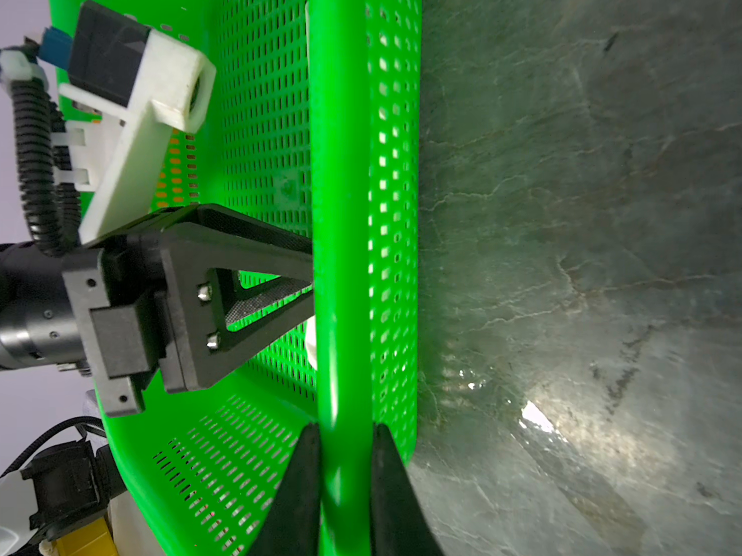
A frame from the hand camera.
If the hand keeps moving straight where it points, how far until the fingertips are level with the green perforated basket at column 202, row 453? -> Approx. 7.7 centimeters.
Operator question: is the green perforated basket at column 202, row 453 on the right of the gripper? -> Nope.
